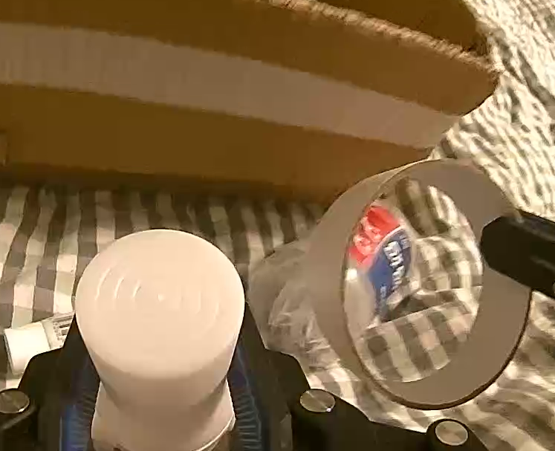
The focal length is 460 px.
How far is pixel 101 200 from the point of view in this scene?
225 millimetres

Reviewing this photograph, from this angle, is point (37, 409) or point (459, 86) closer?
point (37, 409)

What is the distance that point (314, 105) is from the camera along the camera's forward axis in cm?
19.7

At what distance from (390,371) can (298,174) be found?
0.122 meters

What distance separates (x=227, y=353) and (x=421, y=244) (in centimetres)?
22.8

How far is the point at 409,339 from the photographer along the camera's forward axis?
0.250m

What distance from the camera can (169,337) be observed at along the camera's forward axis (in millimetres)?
92

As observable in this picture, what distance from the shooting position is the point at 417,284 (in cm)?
27.8

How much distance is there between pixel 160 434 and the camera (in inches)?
4.53

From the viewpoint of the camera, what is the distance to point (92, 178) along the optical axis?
0.214 metres

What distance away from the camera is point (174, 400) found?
0.323 feet

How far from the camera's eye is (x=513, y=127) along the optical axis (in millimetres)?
451

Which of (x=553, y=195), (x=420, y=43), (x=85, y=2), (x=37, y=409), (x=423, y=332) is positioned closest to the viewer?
(x=37, y=409)

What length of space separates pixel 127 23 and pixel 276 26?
52 mm

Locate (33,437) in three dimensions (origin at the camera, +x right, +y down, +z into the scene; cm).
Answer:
(-4.2, 4.0, 6.8)

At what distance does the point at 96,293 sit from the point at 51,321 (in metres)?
0.106

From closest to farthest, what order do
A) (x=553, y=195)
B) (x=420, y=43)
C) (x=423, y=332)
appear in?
(x=420, y=43) → (x=423, y=332) → (x=553, y=195)

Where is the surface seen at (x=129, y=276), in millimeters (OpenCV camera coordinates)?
(-32, 12, 97)

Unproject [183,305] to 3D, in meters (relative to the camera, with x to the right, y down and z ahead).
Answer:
(-0.020, 0.017, 0.096)

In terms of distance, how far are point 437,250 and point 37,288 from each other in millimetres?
239

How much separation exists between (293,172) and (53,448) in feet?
0.646

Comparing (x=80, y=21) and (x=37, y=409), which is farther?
(x=80, y=21)

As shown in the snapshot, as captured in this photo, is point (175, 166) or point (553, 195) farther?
point (553, 195)
